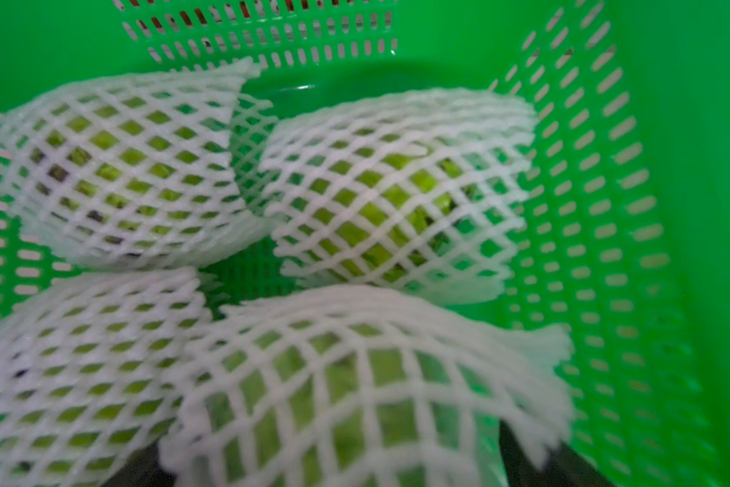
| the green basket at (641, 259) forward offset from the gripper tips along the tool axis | 0.9 cm |
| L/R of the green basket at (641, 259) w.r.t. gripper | Right |
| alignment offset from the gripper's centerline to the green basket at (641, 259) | Right by 7.8 cm / up by 5.1 cm |
